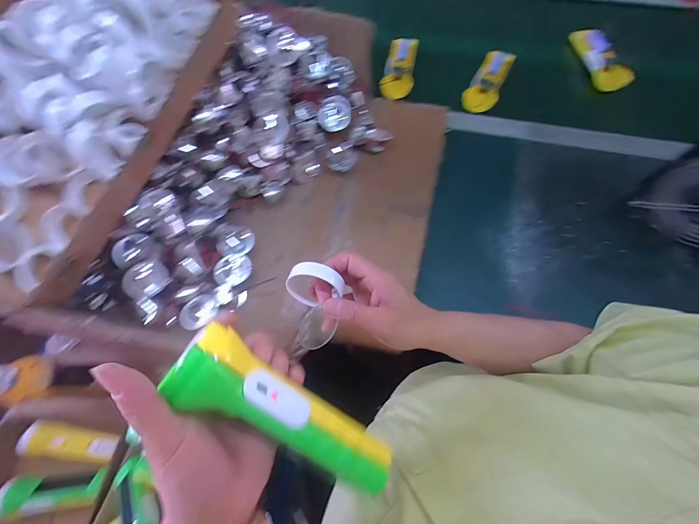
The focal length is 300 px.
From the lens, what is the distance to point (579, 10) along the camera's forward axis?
608 mm

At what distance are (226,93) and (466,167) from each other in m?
0.434

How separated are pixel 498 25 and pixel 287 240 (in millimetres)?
820

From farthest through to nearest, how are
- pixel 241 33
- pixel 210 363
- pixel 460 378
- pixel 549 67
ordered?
pixel 549 67 → pixel 241 33 → pixel 460 378 → pixel 210 363

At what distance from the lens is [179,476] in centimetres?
16.4

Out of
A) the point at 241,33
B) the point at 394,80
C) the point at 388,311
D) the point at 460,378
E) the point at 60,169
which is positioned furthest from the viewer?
the point at 394,80

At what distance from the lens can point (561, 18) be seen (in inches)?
24.98

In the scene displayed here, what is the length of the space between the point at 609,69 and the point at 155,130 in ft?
2.453

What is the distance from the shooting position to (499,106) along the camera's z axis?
84.8 cm

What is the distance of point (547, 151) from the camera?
499 mm

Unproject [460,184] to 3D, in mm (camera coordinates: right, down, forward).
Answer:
(224, -157, 611)

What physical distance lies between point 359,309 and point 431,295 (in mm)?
558

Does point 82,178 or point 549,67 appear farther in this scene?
point 549,67

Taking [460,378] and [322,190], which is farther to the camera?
[322,190]

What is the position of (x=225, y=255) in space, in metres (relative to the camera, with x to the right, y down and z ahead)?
(-0.180, -0.010, 0.437)

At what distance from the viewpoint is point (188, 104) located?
376 mm

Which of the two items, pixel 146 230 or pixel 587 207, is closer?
pixel 146 230

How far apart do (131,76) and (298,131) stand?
0.755 ft

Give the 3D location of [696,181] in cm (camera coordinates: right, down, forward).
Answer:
(46.3, -10.7, 40.4)

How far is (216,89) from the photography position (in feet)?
1.313

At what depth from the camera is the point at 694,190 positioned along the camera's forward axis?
423mm

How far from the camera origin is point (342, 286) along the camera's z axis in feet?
0.910

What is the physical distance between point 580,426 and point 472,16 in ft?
3.416
